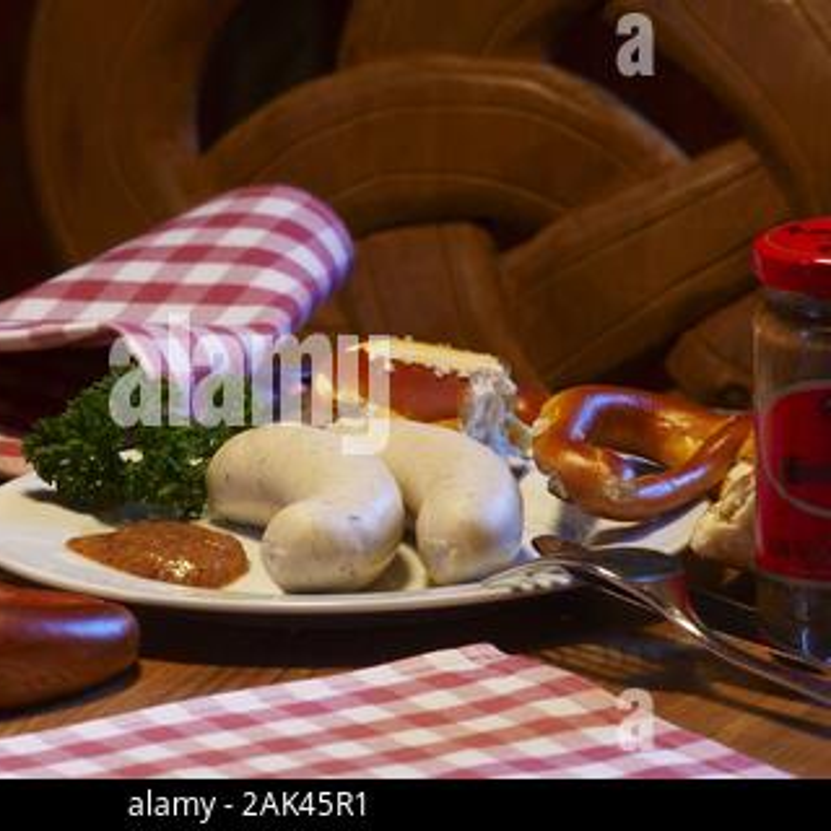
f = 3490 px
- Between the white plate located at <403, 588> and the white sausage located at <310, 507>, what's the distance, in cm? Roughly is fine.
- I'd say 5 cm.
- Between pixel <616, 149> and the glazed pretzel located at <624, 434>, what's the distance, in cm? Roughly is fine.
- I'd say 43 cm.
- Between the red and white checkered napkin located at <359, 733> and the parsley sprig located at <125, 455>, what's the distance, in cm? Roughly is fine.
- I'd say 28 cm.
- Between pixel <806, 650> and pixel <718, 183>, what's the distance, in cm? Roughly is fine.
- I'd say 56 cm.
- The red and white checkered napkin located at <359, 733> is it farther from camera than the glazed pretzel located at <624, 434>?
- No
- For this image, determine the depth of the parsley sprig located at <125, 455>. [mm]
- Somewhere near 1374 mm.
